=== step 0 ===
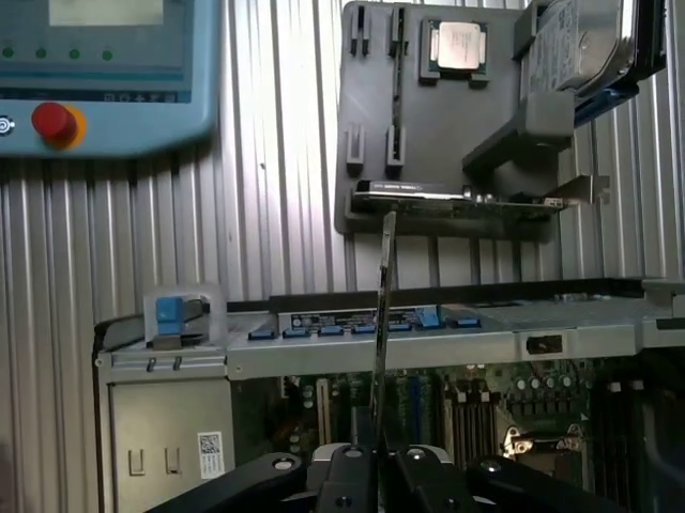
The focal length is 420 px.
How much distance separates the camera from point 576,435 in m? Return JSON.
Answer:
{"result_m": 0.379}
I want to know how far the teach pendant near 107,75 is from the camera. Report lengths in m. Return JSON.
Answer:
{"result_m": 0.362}
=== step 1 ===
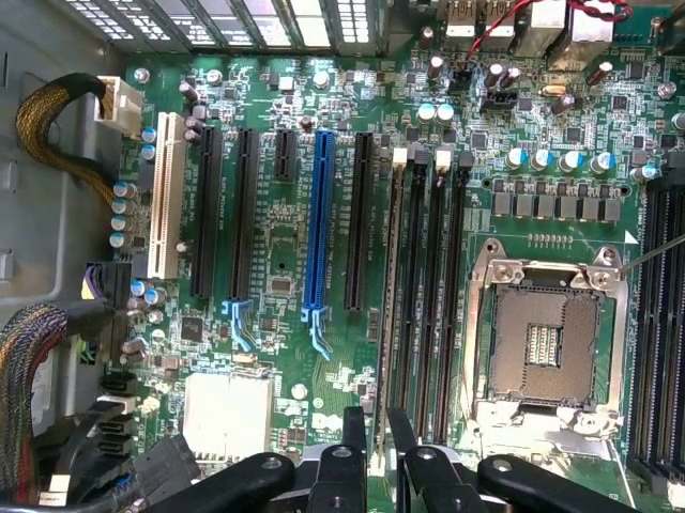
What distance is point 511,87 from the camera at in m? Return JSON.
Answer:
{"result_m": 0.213}
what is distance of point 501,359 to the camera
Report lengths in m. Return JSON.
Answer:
{"result_m": 0.212}
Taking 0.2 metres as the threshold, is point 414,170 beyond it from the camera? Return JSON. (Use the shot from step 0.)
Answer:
{"result": true}
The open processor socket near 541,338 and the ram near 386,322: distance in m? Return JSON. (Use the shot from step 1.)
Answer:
{"result_m": 0.078}
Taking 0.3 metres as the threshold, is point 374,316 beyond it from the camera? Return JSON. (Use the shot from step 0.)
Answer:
{"result": true}
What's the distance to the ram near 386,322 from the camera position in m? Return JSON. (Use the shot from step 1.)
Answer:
{"result_m": 0.216}
